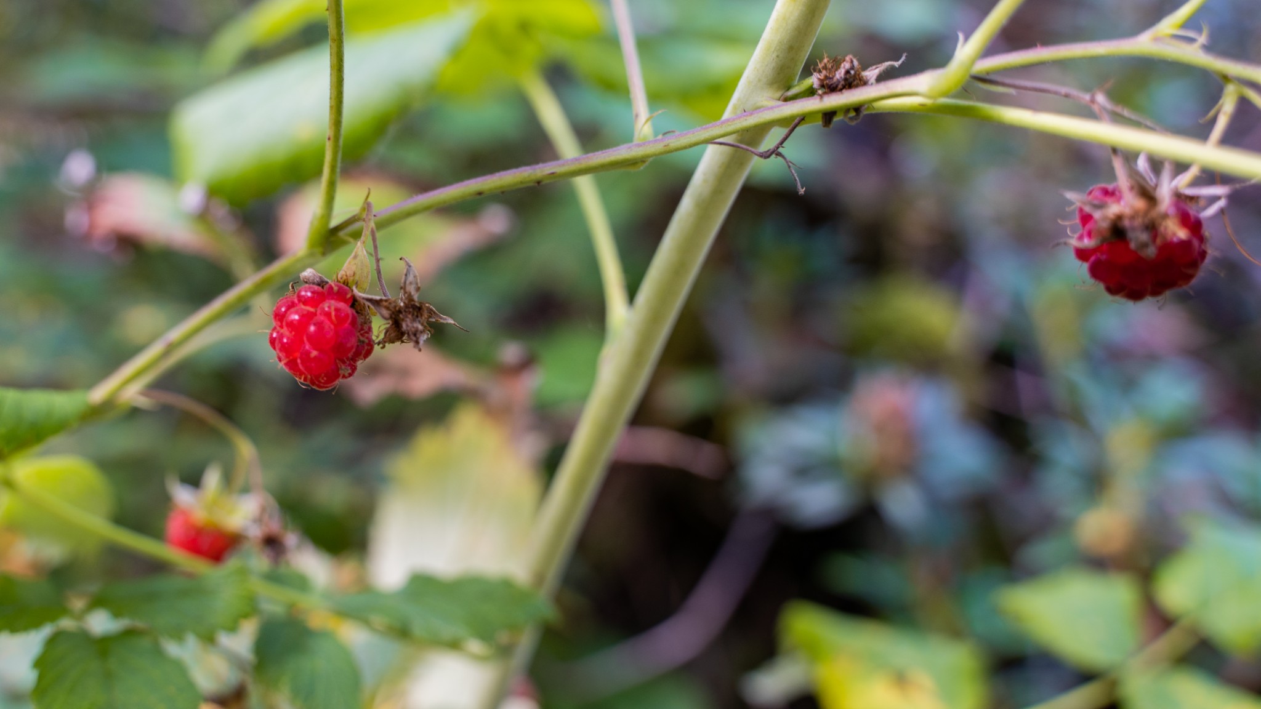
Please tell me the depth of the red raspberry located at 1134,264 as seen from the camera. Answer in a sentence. Along the camera's viewing axis, the red raspberry located at 1134,264 is 10.7 centimetres out.
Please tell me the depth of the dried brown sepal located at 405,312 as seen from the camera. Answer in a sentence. Along the camera's viewing axis, the dried brown sepal located at 405,312 is 10.4 centimetres out.
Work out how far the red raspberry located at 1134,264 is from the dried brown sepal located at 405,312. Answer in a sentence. Between the red raspberry located at 1134,264 and the dried brown sepal located at 405,312, the distance is 8.3 centimetres.
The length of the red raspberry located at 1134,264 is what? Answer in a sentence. The estimate for the length of the red raspberry located at 1134,264 is 1.5 centimetres.
